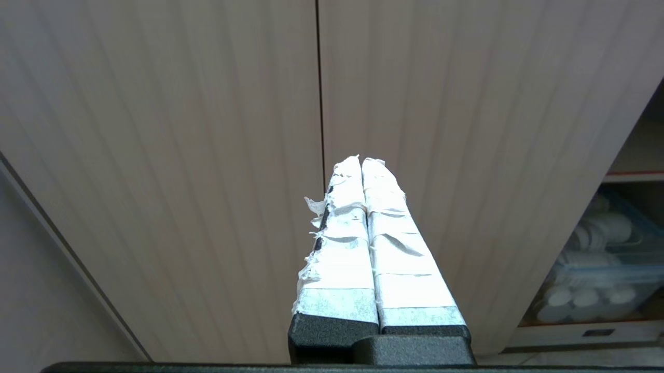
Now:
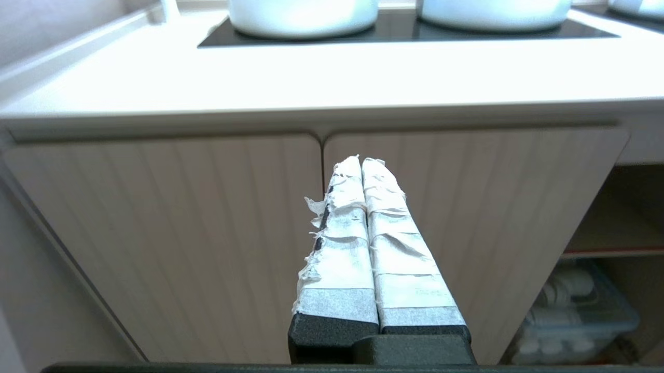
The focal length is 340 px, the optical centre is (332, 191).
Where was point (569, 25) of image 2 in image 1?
out of view
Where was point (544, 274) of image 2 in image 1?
[596, 177]
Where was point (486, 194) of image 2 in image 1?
[534, 39]
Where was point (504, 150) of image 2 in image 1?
out of view
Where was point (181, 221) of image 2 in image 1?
[130, 79]
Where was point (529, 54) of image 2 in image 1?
out of view
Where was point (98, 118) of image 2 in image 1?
out of view
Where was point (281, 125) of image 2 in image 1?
out of view
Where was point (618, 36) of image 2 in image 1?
out of view
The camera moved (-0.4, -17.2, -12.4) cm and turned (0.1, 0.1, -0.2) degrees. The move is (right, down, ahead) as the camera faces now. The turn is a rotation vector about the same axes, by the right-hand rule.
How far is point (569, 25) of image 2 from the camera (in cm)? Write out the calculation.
In image 1: out of view, so can't triangulate
Depth by eye ≈ 74.9 cm
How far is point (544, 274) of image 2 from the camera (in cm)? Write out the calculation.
In image 1: (596, 177)
Lens distortion: small
With the camera's turn undone = (596, 177) rotated by (-0.1, -0.1, 0.2) degrees = (595, 179)
Shift in y = 179 - 274 = -95 px
Pixels from centre = 179 - 191 = -12 px
Depth = (focal length × move down - pixels from centre × move ahead) / shift = (340 × (-17.2) - (-12) × (-12.4)) / (-95) = (-5848 - 148.8) / (-95) = -5996.8 / (-95) = 63.1 cm
